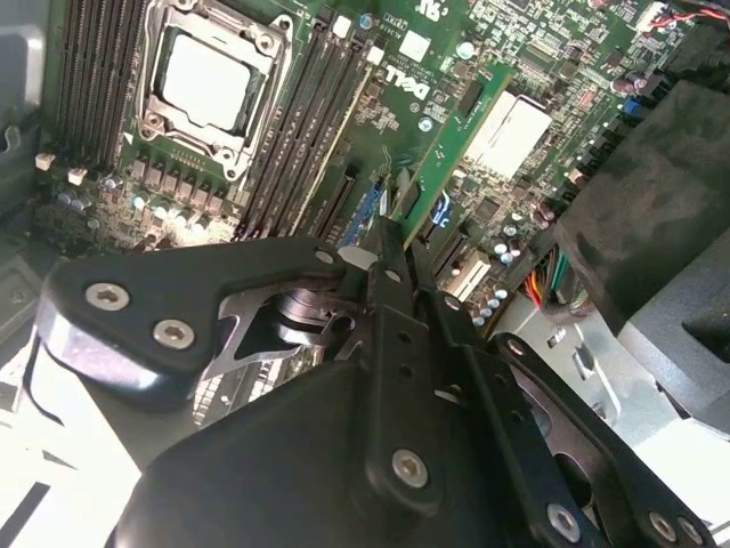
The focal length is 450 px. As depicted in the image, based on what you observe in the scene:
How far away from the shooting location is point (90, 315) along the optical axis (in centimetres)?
6.9

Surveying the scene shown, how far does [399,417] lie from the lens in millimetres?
74

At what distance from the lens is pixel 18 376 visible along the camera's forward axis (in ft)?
0.813

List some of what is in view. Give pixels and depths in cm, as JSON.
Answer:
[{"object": "ram", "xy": [473, 127], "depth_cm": 15.2}, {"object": "motherboard", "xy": [456, 34], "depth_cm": 23.6}]

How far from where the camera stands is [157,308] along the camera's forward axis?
7.7cm

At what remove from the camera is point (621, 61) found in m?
0.236

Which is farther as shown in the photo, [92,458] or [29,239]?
[29,239]

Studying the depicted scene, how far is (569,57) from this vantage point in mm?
237

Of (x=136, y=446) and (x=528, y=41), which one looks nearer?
(x=136, y=446)

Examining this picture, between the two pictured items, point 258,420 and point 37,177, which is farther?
point 37,177

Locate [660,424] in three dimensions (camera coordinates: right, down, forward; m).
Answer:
(0.119, 0.061, 0.179)

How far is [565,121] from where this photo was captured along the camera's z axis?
0.255 metres

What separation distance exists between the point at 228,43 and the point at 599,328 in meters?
0.246

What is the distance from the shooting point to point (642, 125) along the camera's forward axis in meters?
0.227

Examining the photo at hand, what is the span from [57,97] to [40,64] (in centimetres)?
1.8

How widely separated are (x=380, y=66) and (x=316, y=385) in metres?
0.213

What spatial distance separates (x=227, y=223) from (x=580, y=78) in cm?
23.1

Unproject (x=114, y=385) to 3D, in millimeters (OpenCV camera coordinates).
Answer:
(-39, 18, 70)
